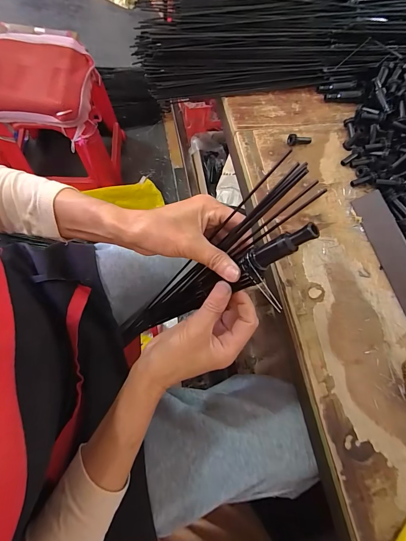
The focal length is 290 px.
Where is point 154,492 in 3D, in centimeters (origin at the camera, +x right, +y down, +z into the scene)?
(-6.0, 26.4, 37.4)

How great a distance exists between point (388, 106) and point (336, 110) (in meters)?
0.078

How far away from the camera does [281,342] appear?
1056 millimetres

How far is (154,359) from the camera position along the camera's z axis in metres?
0.291

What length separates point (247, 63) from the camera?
0.453m

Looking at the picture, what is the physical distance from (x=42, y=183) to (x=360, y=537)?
1.625 ft

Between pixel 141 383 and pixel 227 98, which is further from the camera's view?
pixel 227 98

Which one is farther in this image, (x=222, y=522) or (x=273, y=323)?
(x=273, y=323)

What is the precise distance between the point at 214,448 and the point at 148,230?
0.287m

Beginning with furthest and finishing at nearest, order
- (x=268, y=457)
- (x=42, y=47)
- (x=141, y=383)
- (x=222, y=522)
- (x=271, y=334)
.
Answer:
(x=271, y=334) → (x=42, y=47) → (x=222, y=522) → (x=268, y=457) → (x=141, y=383)

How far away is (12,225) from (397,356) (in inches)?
19.70

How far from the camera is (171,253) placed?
0.278 metres

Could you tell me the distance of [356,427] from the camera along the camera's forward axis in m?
0.341

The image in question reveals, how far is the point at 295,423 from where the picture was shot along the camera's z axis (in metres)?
0.382

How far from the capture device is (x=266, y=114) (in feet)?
1.508

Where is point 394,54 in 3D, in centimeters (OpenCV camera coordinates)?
(33.1, -37.6, 46.2)

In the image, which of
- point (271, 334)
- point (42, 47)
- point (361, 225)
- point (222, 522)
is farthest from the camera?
point (271, 334)

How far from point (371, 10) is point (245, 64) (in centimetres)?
24.6

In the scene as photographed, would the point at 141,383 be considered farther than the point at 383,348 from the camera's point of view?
No

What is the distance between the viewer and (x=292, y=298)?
377mm

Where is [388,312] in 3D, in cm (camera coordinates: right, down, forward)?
(24.2, 5.1, 38.5)

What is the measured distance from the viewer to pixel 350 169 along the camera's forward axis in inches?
17.34

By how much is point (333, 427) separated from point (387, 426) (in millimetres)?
64
